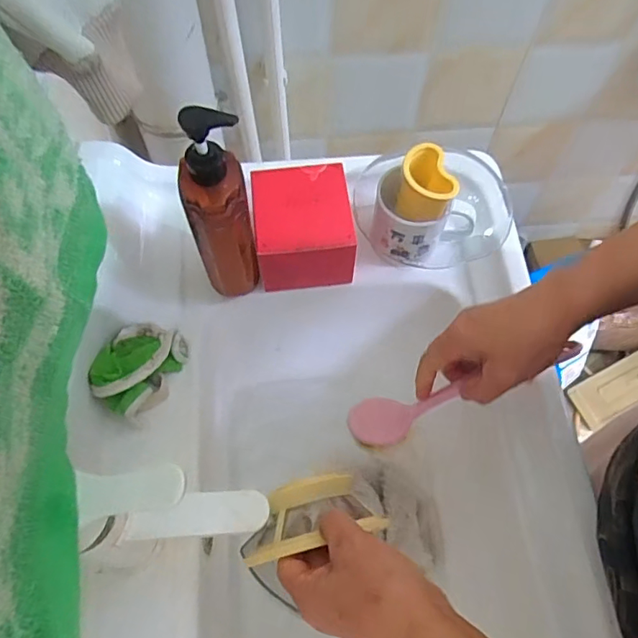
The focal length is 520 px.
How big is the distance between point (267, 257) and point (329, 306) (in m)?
0.12

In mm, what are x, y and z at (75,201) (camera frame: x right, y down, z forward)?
(-149, -72, 326)

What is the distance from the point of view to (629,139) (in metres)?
0.97

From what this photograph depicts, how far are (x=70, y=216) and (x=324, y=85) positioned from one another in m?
0.59

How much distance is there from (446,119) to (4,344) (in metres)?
0.82

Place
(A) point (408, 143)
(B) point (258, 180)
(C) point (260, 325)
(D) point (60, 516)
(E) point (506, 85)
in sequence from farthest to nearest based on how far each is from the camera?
(A) point (408, 143) → (E) point (506, 85) → (C) point (260, 325) → (B) point (258, 180) → (D) point (60, 516)

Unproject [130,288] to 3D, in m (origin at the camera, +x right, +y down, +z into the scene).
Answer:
(-0.192, -0.031, 0.538)

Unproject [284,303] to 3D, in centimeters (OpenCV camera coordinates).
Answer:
(-3.9, -1.7, 59.7)

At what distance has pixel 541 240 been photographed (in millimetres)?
1226

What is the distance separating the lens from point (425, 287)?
22.56 inches

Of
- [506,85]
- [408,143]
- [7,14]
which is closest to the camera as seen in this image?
[7,14]

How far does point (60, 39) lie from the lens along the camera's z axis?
281 millimetres

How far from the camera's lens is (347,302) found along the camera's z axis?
0.60 metres

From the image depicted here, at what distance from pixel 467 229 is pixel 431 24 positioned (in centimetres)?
34.5

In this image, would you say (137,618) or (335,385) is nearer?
(137,618)

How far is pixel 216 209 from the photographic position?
42.5 cm

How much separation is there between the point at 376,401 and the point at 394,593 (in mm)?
216

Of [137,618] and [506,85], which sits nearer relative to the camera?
[137,618]

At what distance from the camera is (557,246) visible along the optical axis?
48.50 inches

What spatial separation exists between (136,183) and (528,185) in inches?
31.84

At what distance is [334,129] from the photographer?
88.8cm

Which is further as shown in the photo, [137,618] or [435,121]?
[435,121]

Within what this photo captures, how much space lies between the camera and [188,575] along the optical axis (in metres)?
0.46
